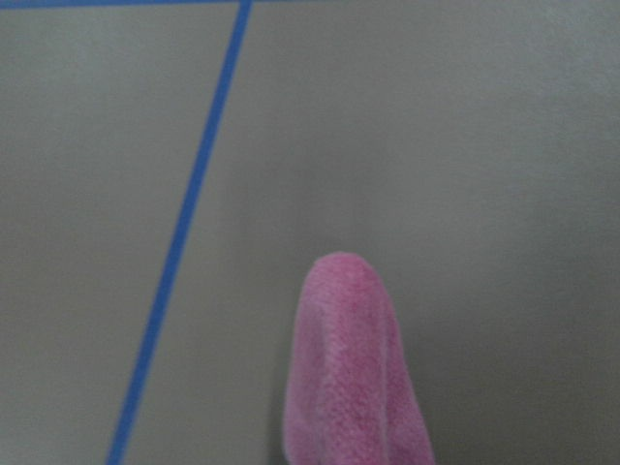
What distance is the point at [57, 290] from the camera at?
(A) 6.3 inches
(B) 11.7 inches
(B) 11.7 inches
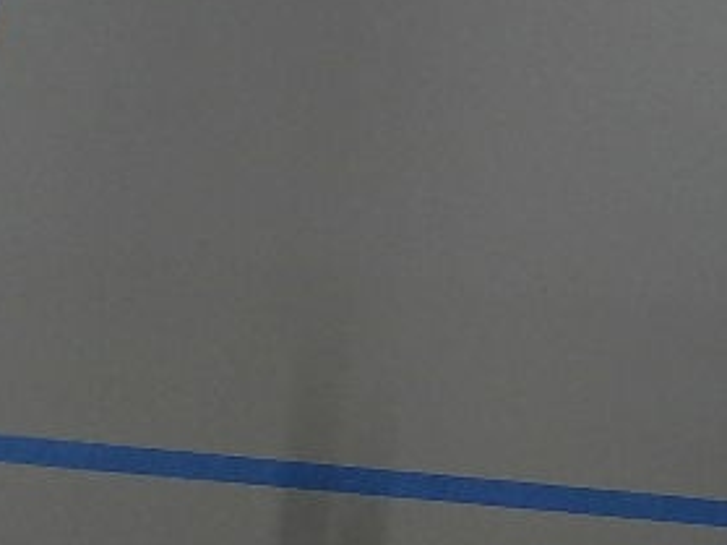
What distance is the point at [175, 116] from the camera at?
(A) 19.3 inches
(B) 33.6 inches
(A) 19.3 inches
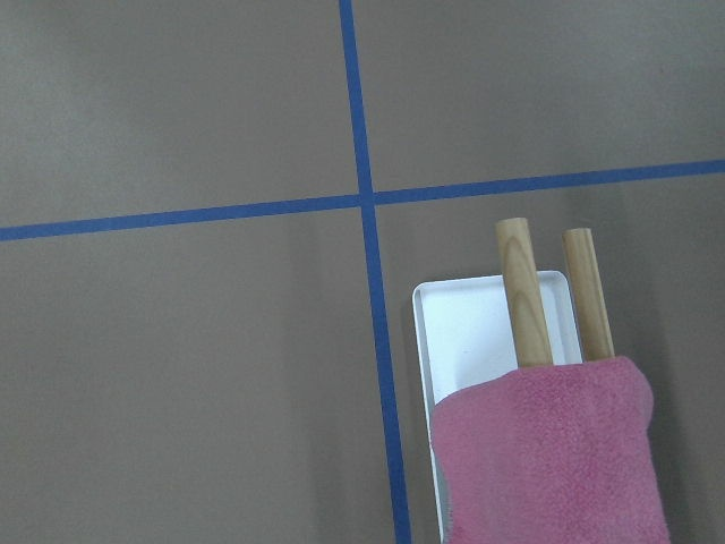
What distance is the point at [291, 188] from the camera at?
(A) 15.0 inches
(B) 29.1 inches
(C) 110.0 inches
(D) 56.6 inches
(A) 15.0 inches
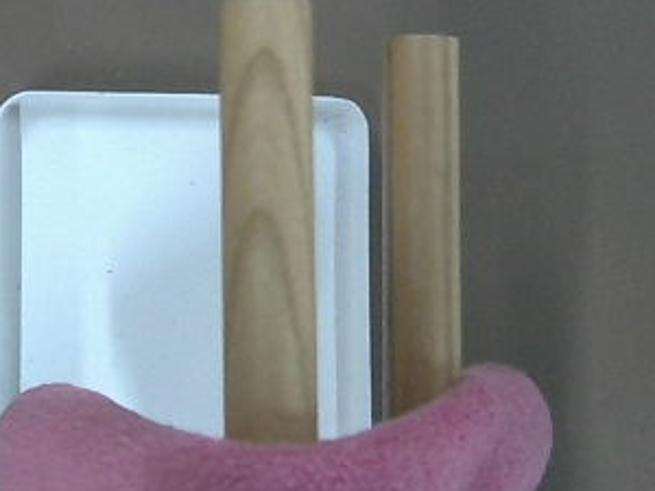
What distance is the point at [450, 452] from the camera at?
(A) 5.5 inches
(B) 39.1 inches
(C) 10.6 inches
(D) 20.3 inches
(A) 5.5 inches
